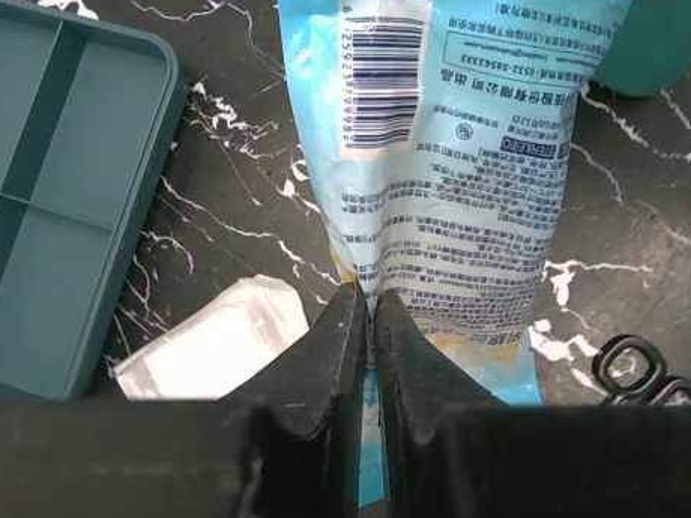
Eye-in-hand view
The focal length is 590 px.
Query: Depth check: which is nearer the camera, the blue-and-white printed packet at (464, 120) or the spot at pixel (311, 251)? Tell me briefly.
Result: Looks like the blue-and-white printed packet at (464, 120).
Query: Camera distance of the spot at pixel (164, 90)? Answer in a sentence.
Result: Its depth is about 31.4 centimetres.
Query: Which lies at a shorter distance from the camera: the spot at pixel (568, 388) or the spot at pixel (48, 168)? Answer in a sentence.
Result: The spot at pixel (568, 388) is nearer the lens.
Query: How far is the teal-green divided plastic tray at (14, 195) located from the spot at pixel (48, 168)? Tell me briefly.
Result: roughly 2.5 centimetres
Query: Checking: how far is the teal-green divided plastic tray at (14, 195) from my camera right now? Tell me briefly.
Result: Close to 33.8 centimetres.
Query: distance from the blue-and-white printed packet at (464, 120) to the spot at pixel (568, 388)? Tell me briefly.
Result: About 22.1 centimetres, straight-line.
